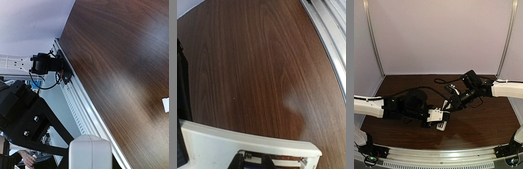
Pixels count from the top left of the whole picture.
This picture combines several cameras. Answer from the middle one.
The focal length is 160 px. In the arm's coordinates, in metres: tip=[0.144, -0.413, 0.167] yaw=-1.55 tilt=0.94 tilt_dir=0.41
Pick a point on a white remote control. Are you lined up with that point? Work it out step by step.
White remote control: at (215, 142)
Going straight down, the gripper lands at: (253, 160)
Offset right in the picture ≈ -0.018 m
Offset up in the picture ≈ 0.011 m
Picture right, in the arm's axes = (cos(yaw), sin(yaw)) = (cos(-1.55), sin(-1.55)) = (0.021, -1.000)
Picture up, in the arm's axes = (-sin(yaw), cos(yaw)) = (1.000, 0.021)
Move = offset right × picture right + offset up × picture up = -0.018 × (0.021, -1.000) + 0.011 × (1.000, 0.021) = (0.011, 0.018) m
Target = tip + move = (0.144, -0.413) + (0.011, 0.018) = (0.155, -0.395) m
Length of the move = √(0.011² + 0.018²) = 0.021 m
Lined up (within 0.02 m)? 0.021 ≥ 0.02, so no
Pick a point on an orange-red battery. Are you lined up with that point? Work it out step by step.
Orange-red battery: at (283, 159)
Going straight down, the gripper lands at: (253, 160)
Offset right in the picture ≈ 0.017 m
Offset up in the picture ≈ 0.000 m
Picture right, in the arm's axes = (cos(yaw), sin(yaw)) = (cos(-1.55), sin(-1.55)) = (0.021, -1.000)
Picture up, in the arm's axes = (-sin(yaw), cos(yaw)) = (1.000, 0.021)
Move = offset right × picture right + offset up × picture up = 0.017 × (0.021, -1.000) + 0.000 × (1.000, 0.021) = (0.000, -0.017) m
Target = tip + move = (0.144, -0.413) + (0.000, -0.017) = (0.144, -0.430) m
Length of the move = √(0.000² + (-0.017)²) = 0.017 m
Lined up (within 0.02 m)? 0.017 < 0.02, so yes
